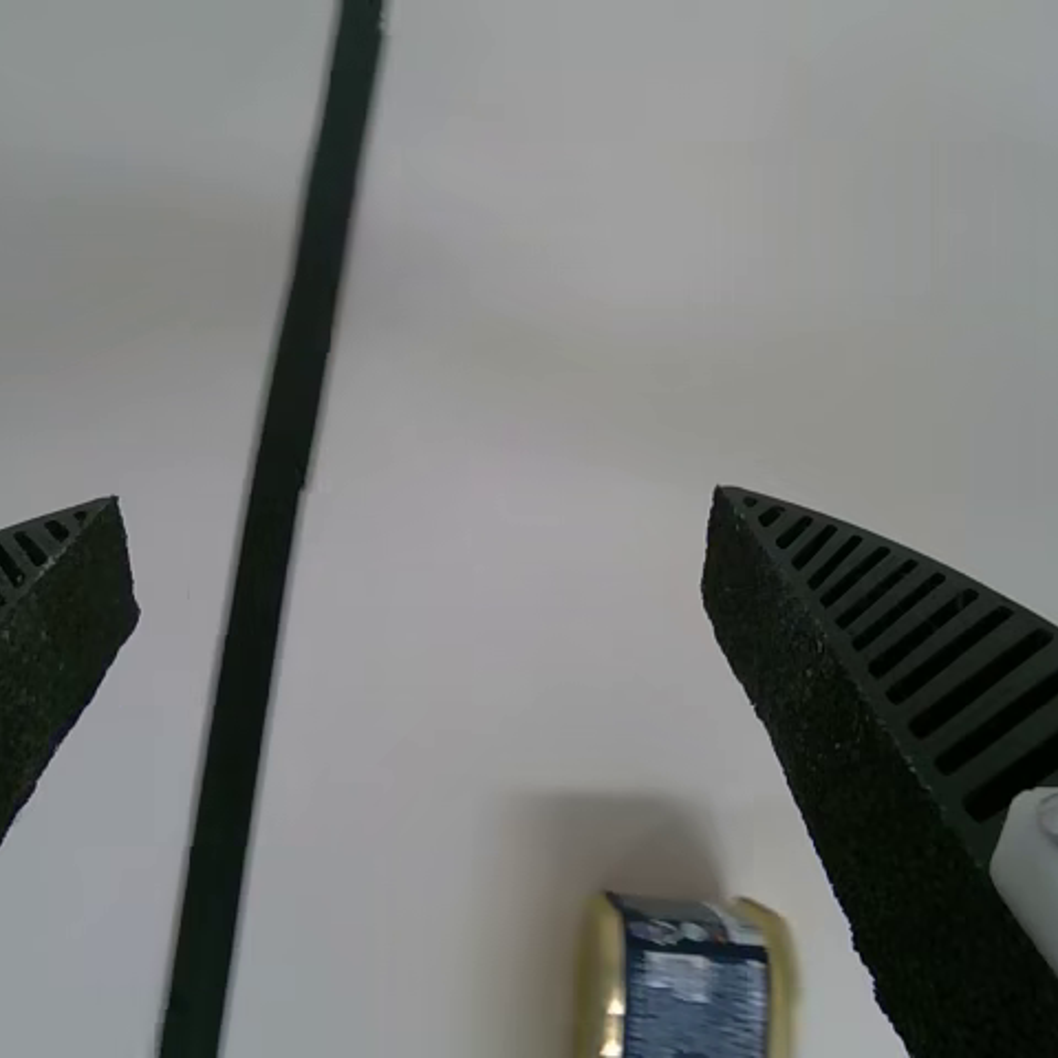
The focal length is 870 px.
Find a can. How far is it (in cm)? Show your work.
Pixel: (684, 979)
Edge pixels: (578, 975), (792, 975)
Apparent span = 792 - 578 = 214 px
Physical span ≈ 6.0 cm
Depth = focal length * physical span / apparent span = 870 * 6.0 / 214 = 24.4 cm
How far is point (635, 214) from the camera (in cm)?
32.2
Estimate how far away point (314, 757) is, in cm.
27.4
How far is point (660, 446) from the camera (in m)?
0.306
